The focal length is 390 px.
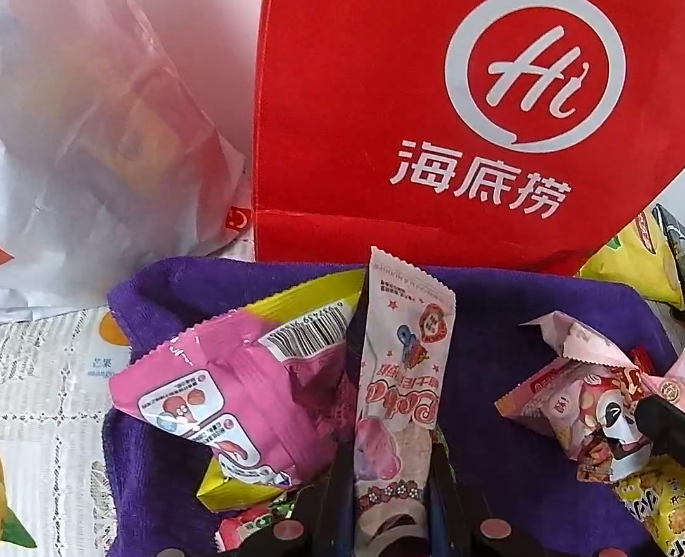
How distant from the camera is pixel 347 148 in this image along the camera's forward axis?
17.1cm

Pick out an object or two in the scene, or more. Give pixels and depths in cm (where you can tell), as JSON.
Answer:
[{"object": "purple cloth", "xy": [519, 315], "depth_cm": 23.4}, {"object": "puffy pink bag", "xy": [224, 398], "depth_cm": 11.9}, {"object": "desk", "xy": [14, 398]}, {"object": "white plastic bag", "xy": [47, 125]}]

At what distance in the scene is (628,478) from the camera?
158 millimetres

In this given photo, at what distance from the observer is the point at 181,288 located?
0.589 ft

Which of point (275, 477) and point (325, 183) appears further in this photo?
point (325, 183)

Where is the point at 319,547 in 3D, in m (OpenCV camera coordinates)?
(-0.006, 0.055, 0.067)

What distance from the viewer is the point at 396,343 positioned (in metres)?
0.111

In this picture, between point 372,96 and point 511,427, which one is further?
point 511,427

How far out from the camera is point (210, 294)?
18.5 cm

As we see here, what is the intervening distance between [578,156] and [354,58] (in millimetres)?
117

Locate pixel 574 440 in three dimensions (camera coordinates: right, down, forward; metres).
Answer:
(0.120, 0.080, 0.162)

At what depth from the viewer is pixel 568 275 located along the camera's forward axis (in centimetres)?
24.3

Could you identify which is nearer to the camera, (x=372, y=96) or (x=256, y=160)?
(x=372, y=96)

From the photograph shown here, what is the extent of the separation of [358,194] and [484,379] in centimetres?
12.6

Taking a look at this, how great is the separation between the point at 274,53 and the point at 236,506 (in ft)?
0.583

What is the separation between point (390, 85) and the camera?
0.477ft

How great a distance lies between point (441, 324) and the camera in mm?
119

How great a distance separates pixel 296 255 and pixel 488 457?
0.156 metres
